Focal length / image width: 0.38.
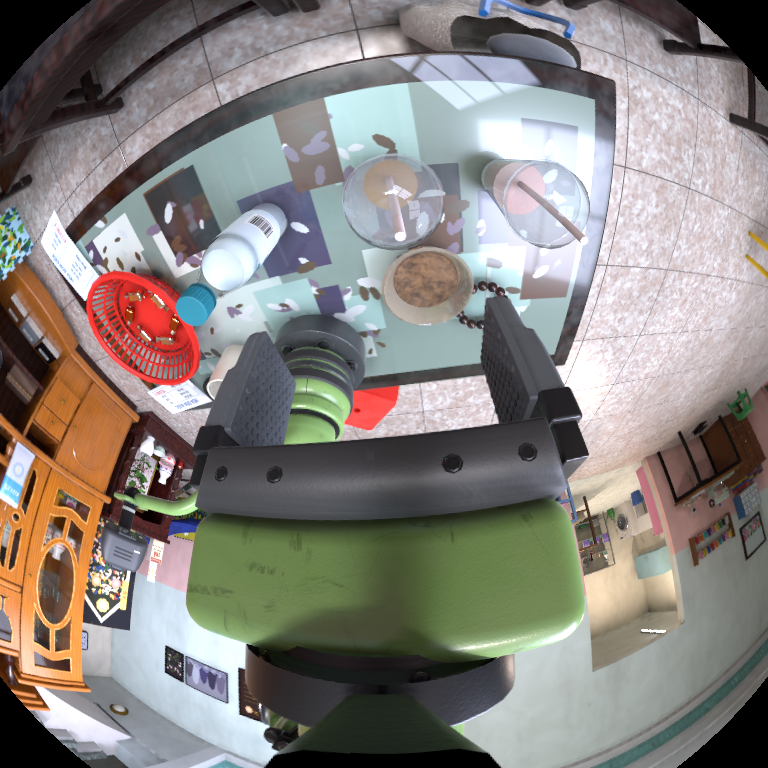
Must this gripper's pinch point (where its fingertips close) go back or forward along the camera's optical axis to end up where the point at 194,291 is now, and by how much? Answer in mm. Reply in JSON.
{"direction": "forward", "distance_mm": 63}

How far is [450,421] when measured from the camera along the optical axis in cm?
160.5

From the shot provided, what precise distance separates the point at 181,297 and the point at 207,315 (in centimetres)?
2.8

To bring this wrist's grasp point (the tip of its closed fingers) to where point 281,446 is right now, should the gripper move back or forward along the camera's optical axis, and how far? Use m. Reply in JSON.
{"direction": "back", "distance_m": 0.058}

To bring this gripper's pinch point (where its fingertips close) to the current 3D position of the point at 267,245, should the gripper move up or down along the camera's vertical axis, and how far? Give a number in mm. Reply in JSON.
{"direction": "up", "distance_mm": 138}

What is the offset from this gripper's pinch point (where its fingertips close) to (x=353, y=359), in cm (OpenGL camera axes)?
(-5.0, 2.4, -36.5)

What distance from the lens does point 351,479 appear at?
0.208ft

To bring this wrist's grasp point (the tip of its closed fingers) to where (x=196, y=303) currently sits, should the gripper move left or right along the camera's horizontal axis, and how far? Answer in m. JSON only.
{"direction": "left", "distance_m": 0.148}

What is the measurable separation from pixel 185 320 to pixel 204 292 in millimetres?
31

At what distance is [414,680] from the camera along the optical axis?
0.031m

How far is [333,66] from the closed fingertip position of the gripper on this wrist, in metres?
0.361

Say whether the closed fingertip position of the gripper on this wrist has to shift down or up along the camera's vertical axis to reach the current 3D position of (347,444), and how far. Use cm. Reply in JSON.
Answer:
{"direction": "down", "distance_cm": 3.3}

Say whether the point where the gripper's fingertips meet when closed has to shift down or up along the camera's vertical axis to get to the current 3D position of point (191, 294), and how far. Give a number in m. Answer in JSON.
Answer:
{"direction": "up", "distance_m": 0.054}

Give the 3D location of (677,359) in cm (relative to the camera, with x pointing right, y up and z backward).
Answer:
(191.1, 16.0, -119.9)

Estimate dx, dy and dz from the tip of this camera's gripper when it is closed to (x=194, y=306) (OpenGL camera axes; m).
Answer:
(-0.151, 0.045, -0.066)

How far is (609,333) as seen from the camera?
108.4 cm

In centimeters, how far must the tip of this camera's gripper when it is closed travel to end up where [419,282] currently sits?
32.5

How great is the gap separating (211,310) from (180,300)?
0.098ft

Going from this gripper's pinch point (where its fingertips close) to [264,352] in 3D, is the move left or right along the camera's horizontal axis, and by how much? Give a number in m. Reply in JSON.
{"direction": "left", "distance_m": 0.049}

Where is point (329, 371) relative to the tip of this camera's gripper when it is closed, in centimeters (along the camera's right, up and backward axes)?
(-8.0, 0.1, -30.4)
